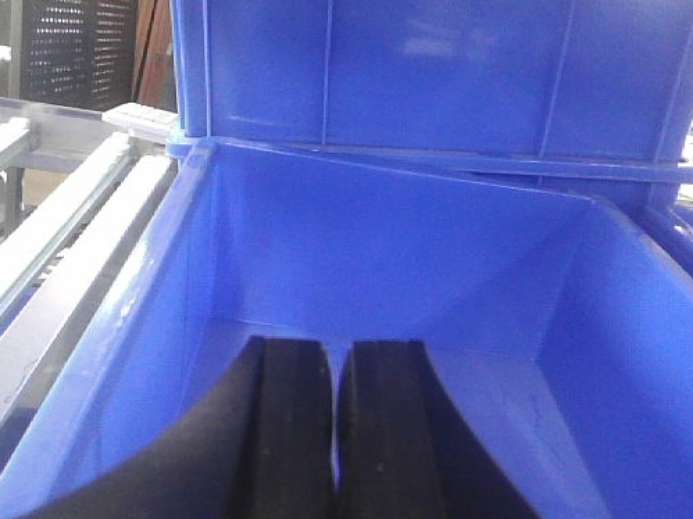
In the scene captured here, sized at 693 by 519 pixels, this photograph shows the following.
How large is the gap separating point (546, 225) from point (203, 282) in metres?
0.288

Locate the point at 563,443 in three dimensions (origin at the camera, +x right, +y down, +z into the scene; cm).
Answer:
(16.7, 14.2, 54.9)

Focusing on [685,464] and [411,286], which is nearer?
[685,464]

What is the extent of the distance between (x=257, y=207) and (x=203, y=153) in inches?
2.84

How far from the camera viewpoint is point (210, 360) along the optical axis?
1.826 ft

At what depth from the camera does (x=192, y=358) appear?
529 millimetres

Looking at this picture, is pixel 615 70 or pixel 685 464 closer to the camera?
pixel 685 464

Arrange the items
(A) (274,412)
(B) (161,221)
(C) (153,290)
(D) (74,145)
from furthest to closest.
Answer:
(D) (74,145) → (B) (161,221) → (C) (153,290) → (A) (274,412)

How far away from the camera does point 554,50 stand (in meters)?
0.548

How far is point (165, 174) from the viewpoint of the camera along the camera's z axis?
0.816 metres

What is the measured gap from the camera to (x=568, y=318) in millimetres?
588

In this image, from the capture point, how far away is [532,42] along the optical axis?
0.545 m

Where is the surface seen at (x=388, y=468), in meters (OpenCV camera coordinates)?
(0.005, 0.025, 0.085)

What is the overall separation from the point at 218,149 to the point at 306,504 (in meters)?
0.488

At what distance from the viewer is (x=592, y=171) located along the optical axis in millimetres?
589

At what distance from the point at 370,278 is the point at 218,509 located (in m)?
0.528

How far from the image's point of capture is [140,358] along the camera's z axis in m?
0.337

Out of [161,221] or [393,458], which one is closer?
[393,458]

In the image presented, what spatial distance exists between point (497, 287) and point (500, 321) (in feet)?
0.110

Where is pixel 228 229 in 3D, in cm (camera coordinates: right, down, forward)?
(-9.9, -2.5, 56.7)

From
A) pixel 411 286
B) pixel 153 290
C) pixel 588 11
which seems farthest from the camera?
pixel 411 286

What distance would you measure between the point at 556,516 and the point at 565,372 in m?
0.135

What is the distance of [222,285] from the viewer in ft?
1.931
